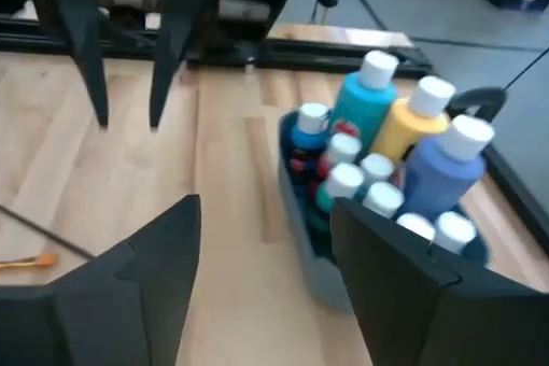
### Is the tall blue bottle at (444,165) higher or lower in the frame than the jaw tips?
higher

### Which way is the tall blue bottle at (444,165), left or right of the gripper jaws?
right

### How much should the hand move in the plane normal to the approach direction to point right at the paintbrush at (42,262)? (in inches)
7.4 in to the left, 5.1 in down

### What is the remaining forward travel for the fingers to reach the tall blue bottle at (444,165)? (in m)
~0.144 m

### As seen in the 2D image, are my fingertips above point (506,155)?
no

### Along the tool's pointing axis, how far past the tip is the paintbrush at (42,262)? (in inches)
~6.6 in

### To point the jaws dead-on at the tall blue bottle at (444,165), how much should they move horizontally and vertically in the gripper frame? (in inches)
5.5 in to the right, 1.1 in down

